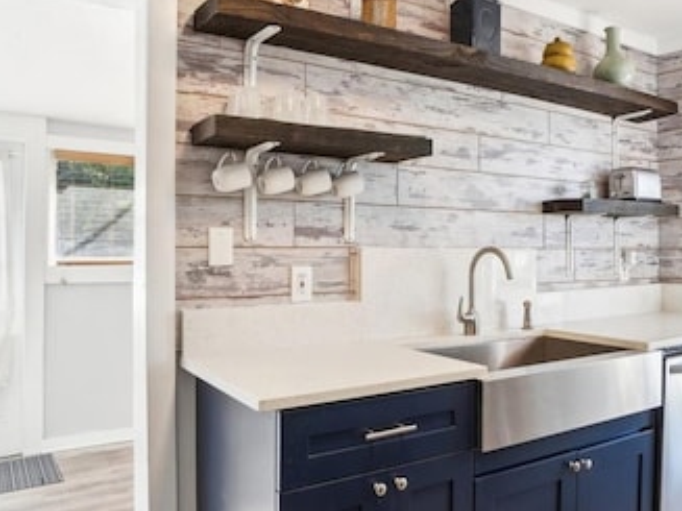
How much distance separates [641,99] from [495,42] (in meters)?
0.89

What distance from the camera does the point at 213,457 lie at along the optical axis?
1817 mm

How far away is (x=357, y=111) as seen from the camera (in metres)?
2.33

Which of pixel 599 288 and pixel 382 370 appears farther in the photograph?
pixel 599 288

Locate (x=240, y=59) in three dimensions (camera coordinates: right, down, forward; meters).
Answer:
(-0.33, -0.66, 2.10)

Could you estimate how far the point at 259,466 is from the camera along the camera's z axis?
4.95 ft

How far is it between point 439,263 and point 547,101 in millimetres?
1035

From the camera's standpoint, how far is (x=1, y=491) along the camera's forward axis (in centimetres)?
333

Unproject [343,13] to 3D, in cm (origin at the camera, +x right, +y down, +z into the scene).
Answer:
(1, -90, 229)

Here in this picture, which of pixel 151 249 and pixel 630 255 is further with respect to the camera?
pixel 630 255

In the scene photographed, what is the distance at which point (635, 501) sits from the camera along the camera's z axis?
2133 millimetres

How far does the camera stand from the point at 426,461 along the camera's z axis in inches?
63.8

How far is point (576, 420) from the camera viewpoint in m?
1.89

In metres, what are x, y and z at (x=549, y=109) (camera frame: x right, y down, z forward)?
(1.01, -0.70, 2.88)

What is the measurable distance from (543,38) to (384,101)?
996 mm

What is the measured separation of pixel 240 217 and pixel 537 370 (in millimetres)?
1085

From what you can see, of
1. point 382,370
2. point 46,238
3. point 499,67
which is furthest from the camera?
point 46,238

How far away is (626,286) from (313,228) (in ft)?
6.27

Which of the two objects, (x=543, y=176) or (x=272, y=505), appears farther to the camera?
(x=543, y=176)

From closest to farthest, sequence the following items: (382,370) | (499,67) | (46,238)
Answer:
(382,370) < (499,67) < (46,238)

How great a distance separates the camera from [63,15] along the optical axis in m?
2.60

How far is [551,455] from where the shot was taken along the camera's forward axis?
187 centimetres

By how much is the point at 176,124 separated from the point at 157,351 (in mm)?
720
